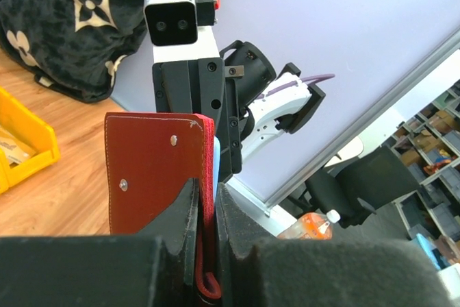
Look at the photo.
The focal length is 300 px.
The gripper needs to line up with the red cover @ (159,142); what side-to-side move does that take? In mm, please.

23 millimetres to the left.

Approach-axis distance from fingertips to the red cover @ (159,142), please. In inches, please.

Around 0.2 inches.

